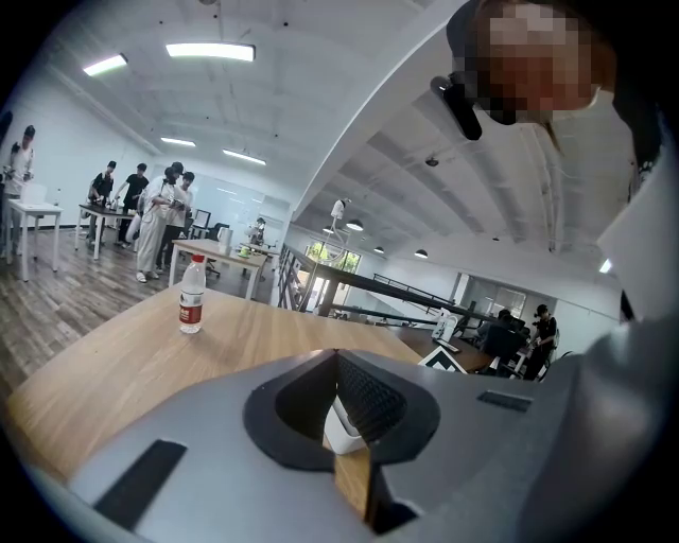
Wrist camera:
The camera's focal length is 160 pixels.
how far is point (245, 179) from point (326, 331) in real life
approx. 5317 millimeters
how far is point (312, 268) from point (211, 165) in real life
approx. 5456 millimeters
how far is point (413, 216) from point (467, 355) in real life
approx. 5178 millimeters
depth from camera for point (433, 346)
approx. 905 millimeters
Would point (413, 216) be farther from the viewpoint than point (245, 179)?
yes
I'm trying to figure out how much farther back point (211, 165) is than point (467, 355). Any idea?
approx. 2686 millimeters
